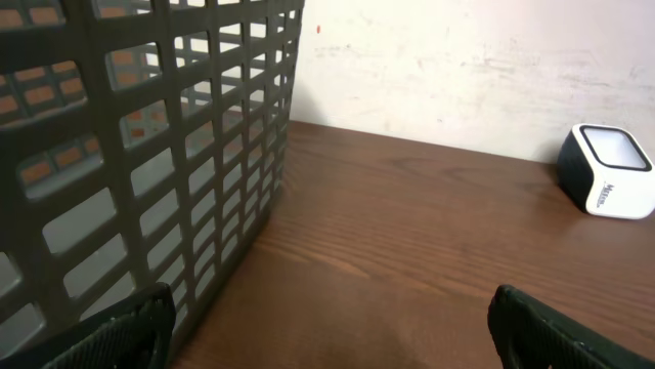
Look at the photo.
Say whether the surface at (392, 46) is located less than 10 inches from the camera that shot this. No.
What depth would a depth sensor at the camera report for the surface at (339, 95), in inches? Depth: 23.2 inches.
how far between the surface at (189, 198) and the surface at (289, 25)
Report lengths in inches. 6.2 inches
